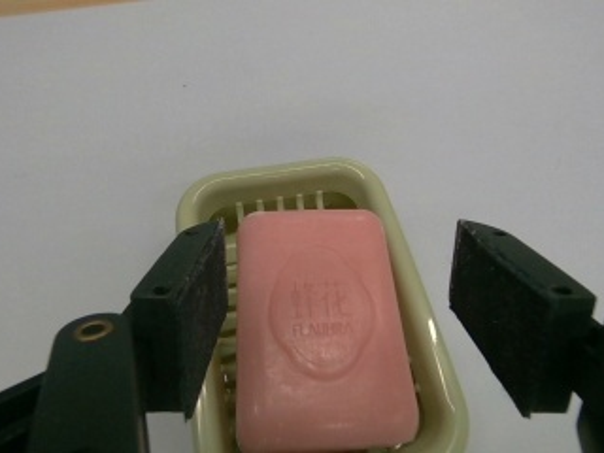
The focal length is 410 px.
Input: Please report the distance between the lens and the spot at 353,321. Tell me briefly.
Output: I'd estimate 11.6 cm.
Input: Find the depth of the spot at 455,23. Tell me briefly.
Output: Its depth is about 27.9 cm.
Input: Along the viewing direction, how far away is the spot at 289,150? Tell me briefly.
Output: Roughly 21.5 cm from the viewpoint.
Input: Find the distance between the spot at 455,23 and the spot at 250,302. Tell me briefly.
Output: My estimate is 25.7 cm.
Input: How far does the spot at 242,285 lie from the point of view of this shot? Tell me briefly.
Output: Roughly 12.4 cm from the viewpoint.
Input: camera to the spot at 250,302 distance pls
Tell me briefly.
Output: Estimated at 12.0 cm.
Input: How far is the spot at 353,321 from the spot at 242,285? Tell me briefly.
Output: They're about 3.5 cm apart.
